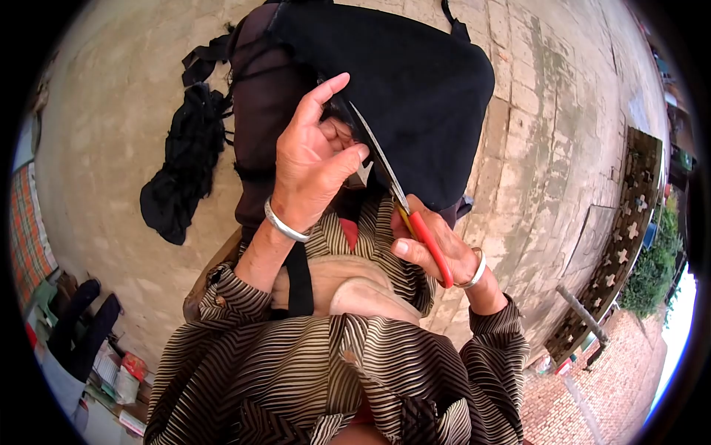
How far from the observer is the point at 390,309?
0.943ft

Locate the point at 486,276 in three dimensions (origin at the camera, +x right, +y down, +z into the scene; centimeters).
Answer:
(15.3, 6.3, 23.3)

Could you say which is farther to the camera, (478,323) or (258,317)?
(478,323)

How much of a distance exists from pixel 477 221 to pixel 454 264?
2.529ft

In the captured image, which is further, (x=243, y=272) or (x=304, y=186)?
(x=243, y=272)

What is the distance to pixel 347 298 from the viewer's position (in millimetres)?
258

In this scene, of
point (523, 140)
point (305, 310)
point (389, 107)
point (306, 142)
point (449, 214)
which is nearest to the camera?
point (306, 142)

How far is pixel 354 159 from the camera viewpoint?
196mm

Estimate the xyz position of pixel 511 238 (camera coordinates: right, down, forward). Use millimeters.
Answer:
(783, 75, 962)

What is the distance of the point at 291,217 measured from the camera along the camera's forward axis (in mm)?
192

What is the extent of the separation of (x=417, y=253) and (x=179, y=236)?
0.873m

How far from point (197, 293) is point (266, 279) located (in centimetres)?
11.2

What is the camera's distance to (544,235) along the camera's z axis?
98.8 cm

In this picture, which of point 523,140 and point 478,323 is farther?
point 523,140

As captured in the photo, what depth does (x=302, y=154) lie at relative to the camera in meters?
0.179

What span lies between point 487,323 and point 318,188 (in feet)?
0.951

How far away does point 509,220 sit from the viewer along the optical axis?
0.910 m

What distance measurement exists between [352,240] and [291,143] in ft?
0.513

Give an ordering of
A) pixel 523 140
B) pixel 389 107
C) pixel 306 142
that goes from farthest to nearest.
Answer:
pixel 523 140 > pixel 389 107 > pixel 306 142

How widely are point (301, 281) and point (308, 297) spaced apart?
2.5 cm

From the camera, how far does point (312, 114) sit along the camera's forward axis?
175 mm

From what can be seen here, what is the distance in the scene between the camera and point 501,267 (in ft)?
3.447

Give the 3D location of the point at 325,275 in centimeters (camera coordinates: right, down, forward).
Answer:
(-3.9, 6.4, 27.7)
